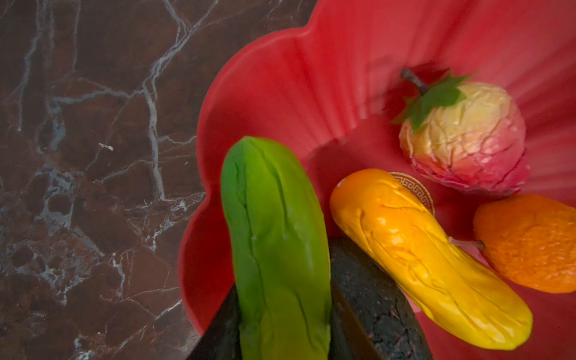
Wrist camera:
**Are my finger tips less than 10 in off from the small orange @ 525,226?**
Yes

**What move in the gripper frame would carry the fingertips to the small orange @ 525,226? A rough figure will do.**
The TCP reaches the small orange @ 525,226 after a tool-frame translation of 0.12 m to the right, 0.02 m up and 0.02 m forward.

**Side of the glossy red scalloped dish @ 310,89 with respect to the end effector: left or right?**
Right!

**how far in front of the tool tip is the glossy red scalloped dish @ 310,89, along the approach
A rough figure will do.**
That'd be 0.06 m.

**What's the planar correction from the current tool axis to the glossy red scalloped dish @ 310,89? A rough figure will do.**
The gripper should go 0.02 m to the right and 0.08 m up.

